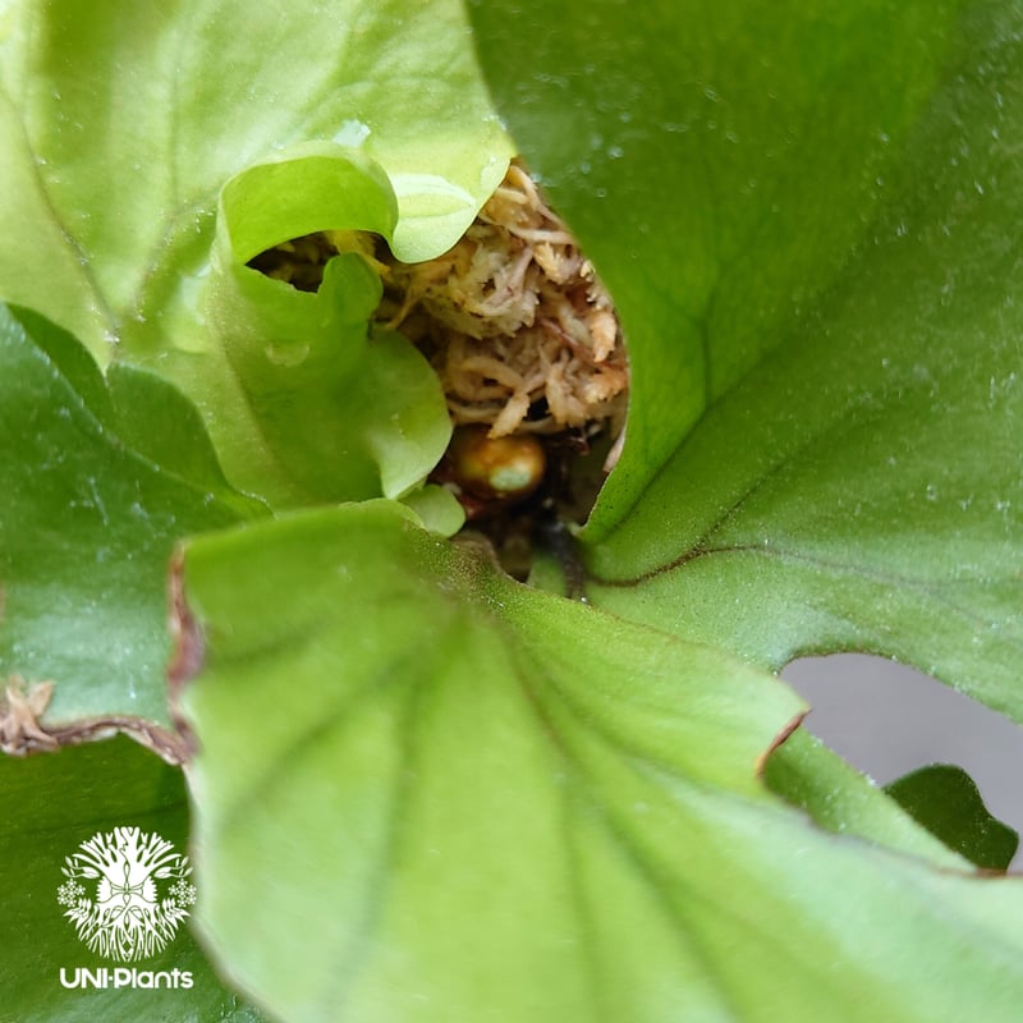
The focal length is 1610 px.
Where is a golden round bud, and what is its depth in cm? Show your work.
Location: (496, 463)
Endpoints: (448, 452), (542, 475)
Size in pixels = sqrt((542 - 448)^2 + (475 - 452)^2) = 97 px
Real size ≈ 1.1 cm
Depth = focal length * real size / size in pixels = 1610 * 1.1 / 97 = 18.3 cm
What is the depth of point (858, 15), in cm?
13.5
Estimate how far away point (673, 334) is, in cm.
15.1
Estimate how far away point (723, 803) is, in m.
0.13
